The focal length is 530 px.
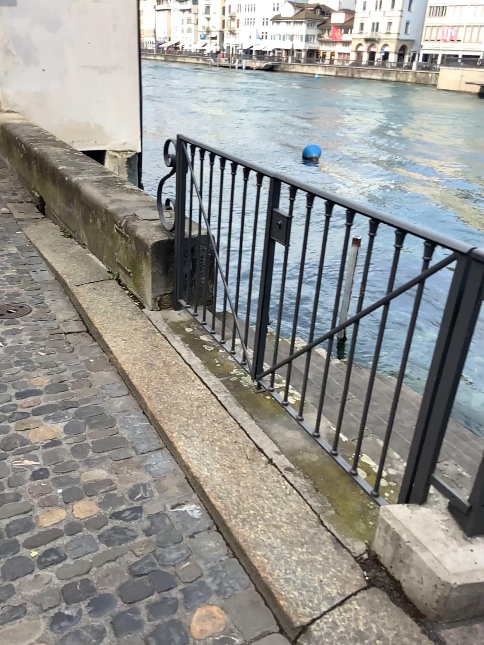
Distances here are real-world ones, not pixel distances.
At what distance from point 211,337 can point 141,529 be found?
133cm

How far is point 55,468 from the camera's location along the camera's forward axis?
2096mm

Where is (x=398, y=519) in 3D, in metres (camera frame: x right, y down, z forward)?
(0.48, 0.63, 1.64)

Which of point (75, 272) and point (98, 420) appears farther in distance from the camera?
point (75, 272)

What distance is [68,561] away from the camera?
5.60 ft

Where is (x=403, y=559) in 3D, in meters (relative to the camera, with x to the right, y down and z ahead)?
(0.49, 0.73, 1.60)

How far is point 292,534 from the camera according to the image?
5.90ft

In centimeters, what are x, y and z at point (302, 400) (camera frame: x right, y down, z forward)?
(29, 41, 255)

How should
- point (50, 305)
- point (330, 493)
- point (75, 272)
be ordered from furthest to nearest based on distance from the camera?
point (75, 272) → point (50, 305) → point (330, 493)

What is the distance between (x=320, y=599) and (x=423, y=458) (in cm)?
52

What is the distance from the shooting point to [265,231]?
87.4 inches

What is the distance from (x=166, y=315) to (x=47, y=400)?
0.94 metres

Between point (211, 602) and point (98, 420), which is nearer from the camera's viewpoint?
point (211, 602)

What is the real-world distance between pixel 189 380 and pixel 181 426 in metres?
0.35

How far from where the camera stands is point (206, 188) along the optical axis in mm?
2764

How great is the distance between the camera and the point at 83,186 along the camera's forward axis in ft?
14.4

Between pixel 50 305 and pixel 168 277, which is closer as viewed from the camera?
pixel 168 277

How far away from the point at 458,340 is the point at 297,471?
93cm

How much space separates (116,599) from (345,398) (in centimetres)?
159

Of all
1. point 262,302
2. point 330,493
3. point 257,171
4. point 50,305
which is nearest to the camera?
point 330,493

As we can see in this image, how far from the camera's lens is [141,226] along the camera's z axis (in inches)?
137

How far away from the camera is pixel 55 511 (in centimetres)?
189

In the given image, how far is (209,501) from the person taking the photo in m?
1.96
